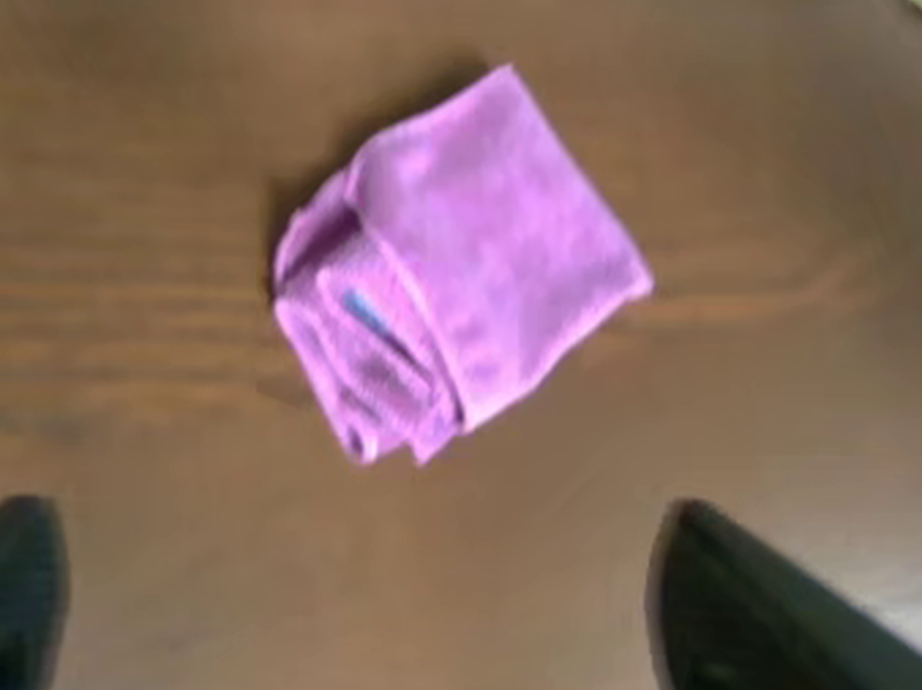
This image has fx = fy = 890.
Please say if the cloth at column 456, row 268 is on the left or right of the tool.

Right

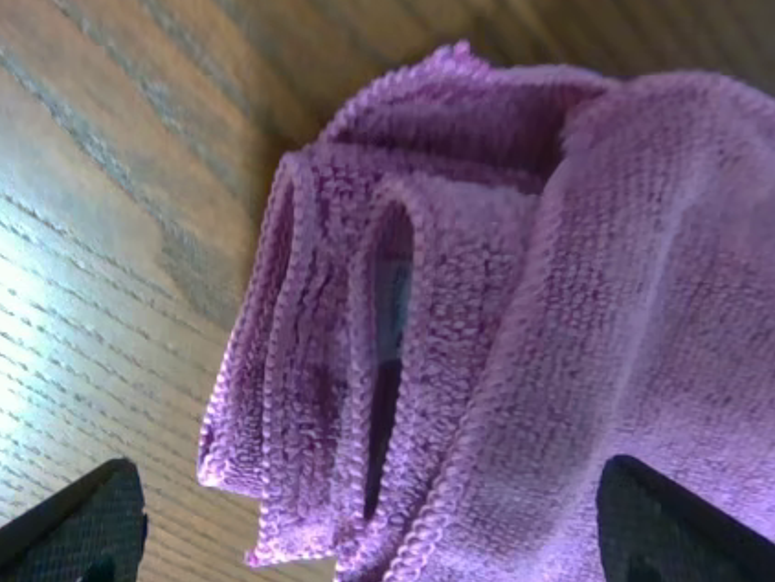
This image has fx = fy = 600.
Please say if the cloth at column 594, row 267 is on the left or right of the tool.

Right

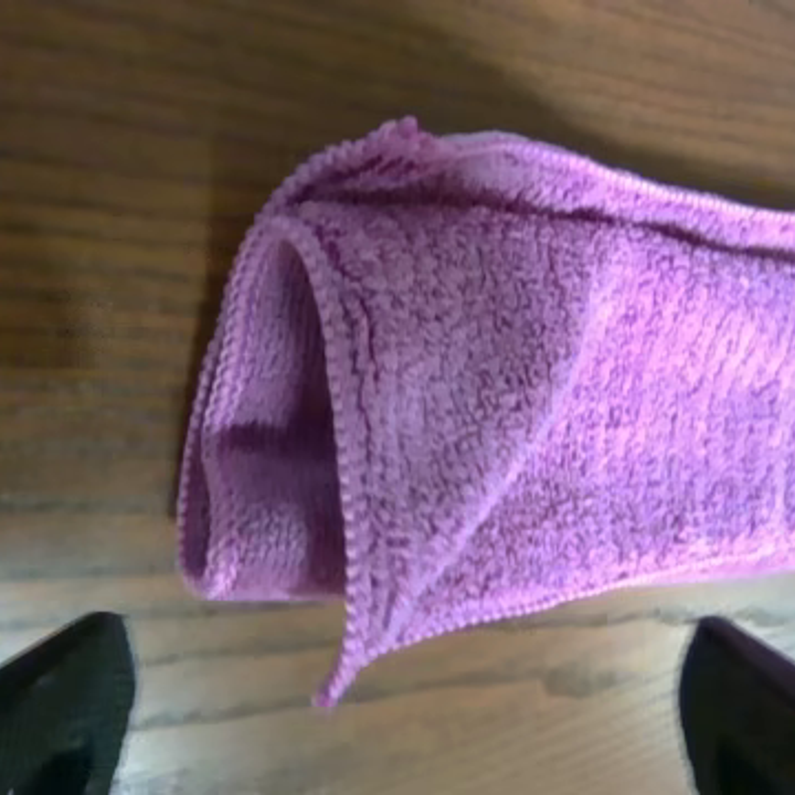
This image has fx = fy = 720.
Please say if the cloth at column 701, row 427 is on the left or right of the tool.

Right

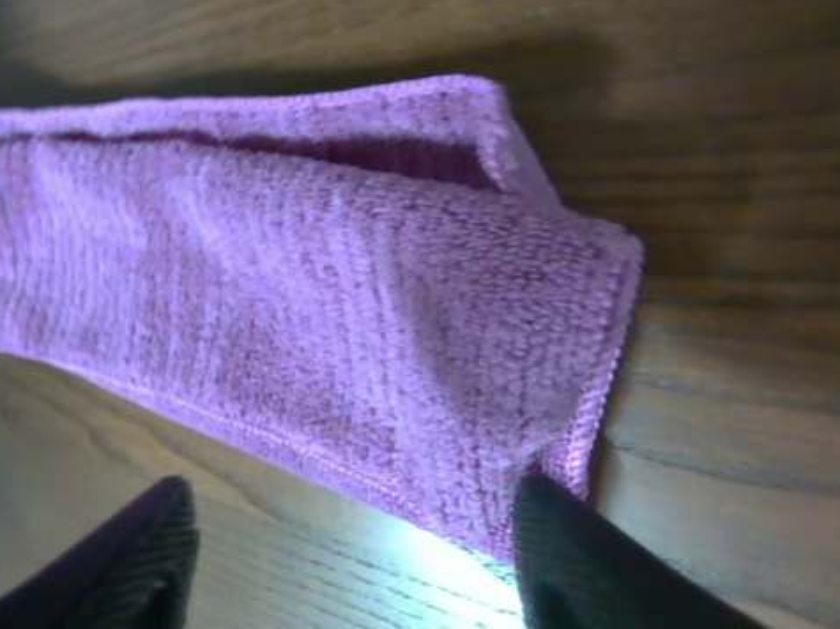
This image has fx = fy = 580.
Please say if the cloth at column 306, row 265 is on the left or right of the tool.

Left

